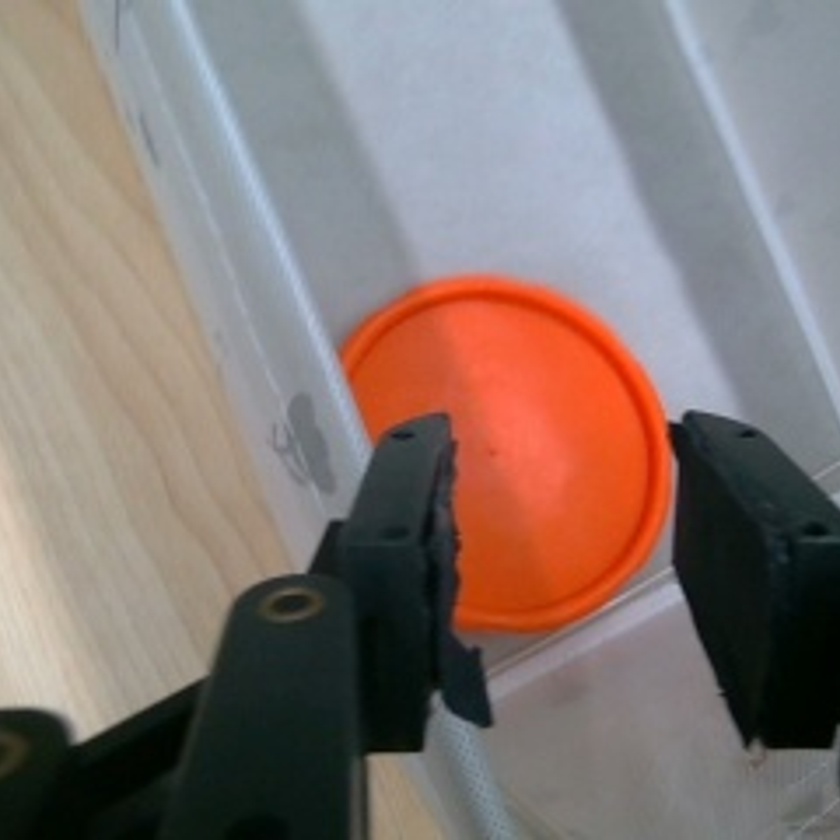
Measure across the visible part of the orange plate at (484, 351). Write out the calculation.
Physical span ≈ 14.4 cm
Edge pixels: (449, 281), (600, 601)
Span in the image = √((600 − 449)² + (601 − 281)²) = 354 px
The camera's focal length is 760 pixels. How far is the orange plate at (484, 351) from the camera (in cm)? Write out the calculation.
Distance = focal length × physical span / span in the image = 760 × 14.4 / 354 = 30.9 cm
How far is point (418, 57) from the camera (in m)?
0.34
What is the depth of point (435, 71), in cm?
34.5
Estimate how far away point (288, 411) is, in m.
0.14
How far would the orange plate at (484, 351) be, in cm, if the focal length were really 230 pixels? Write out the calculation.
Distance = focal length × physical span / span in the image = 230 × 14.4 / 354 = 9.4 cm
